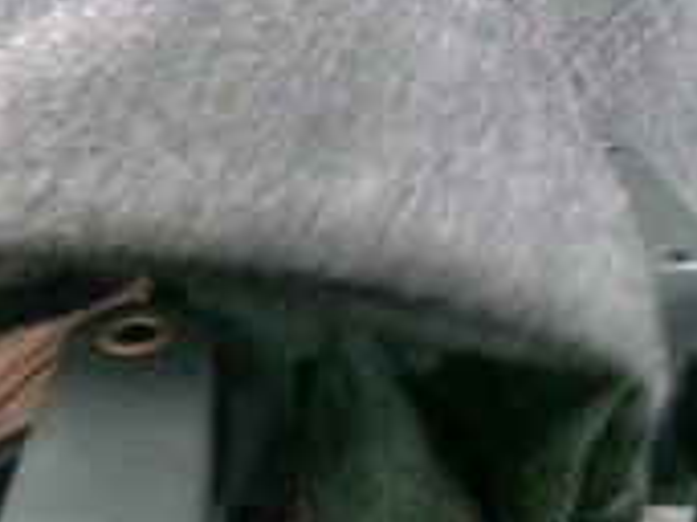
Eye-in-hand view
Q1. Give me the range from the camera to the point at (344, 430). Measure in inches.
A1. 3 in, roughly.

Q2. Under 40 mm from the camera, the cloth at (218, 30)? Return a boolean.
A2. False

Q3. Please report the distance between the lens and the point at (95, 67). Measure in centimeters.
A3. The depth is 6 cm.

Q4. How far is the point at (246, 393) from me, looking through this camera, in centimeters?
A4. I'd say 8 cm.

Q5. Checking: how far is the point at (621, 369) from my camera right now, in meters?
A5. 0.07 m, roughly.

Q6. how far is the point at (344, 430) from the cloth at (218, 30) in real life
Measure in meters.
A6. Straight line: 0.04 m.

